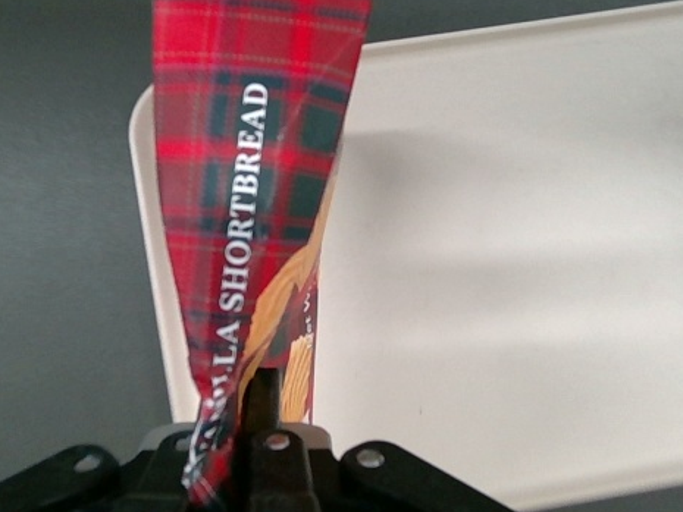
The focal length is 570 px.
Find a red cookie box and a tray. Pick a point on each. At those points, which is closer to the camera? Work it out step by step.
Red cookie box: at (248, 219), depth ≈ 11.0 cm
Tray: at (544, 263), depth ≈ 31.6 cm
Compare the depths: 11.0 < 31.6
Closer: red cookie box
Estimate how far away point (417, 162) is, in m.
0.315
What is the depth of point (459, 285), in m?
0.314
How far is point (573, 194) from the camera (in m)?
0.317
